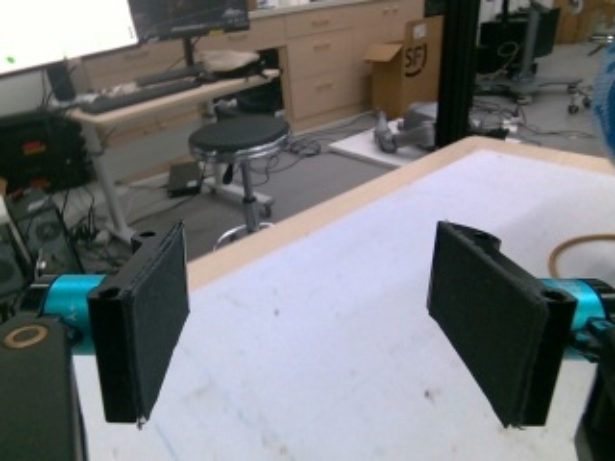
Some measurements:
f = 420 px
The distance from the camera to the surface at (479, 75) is 3753 mm.
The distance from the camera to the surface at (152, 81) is 1717 mm.
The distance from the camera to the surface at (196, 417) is 310 mm.
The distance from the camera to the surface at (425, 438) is 289 mm.
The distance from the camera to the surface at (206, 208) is 2129 mm.
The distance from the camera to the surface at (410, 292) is 425 mm.
